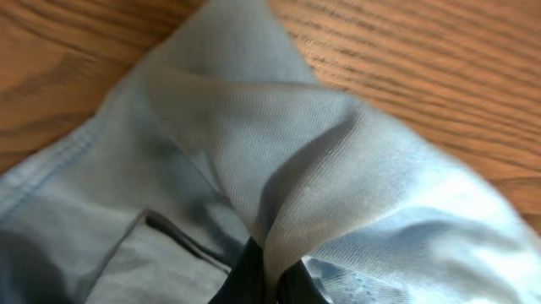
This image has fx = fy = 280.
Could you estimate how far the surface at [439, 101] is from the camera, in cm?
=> 10.8
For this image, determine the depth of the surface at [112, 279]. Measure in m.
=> 0.107
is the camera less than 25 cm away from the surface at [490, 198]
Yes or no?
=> Yes
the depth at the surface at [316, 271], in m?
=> 0.114
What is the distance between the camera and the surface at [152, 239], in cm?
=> 10.4
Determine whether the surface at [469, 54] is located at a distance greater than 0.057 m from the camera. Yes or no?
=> Yes
